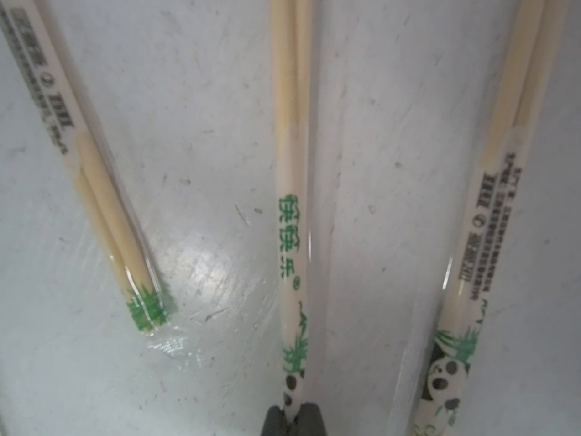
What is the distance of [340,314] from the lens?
9.2cm

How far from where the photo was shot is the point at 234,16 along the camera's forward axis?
80mm

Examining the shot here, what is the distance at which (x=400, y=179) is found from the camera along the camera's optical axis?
0.09 metres

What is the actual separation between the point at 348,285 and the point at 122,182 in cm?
7.0

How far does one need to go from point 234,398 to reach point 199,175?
0.222 feet

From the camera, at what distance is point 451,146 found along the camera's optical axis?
8.5 cm

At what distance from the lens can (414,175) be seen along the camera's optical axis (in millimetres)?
86

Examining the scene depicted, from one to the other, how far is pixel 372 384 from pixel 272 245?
5.3 cm

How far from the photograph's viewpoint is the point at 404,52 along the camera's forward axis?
0.08 m

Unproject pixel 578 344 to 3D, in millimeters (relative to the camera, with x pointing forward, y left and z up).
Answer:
(93, -86, -36)

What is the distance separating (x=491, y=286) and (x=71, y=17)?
0.427 feet

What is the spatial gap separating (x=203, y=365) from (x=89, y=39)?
0.298ft

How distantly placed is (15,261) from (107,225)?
0.109 feet

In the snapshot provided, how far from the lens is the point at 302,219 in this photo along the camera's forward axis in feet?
0.27

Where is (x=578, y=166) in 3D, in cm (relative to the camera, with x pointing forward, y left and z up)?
(8.6, -7.6, 1.2)

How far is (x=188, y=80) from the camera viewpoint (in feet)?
0.27

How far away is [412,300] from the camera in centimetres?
9.2

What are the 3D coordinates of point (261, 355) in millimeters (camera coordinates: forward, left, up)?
(94, 9, -41)
